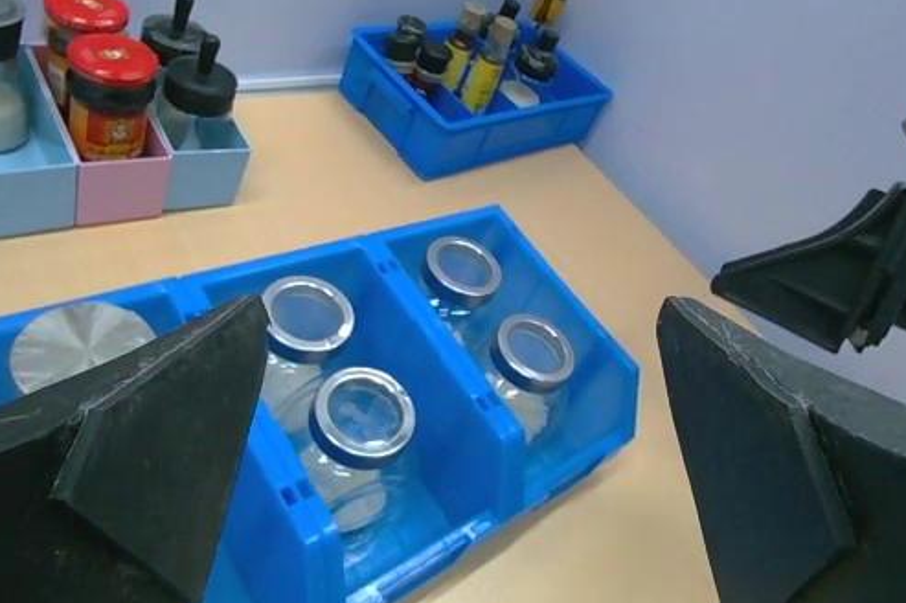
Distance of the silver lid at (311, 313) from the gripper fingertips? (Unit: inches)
15.1in

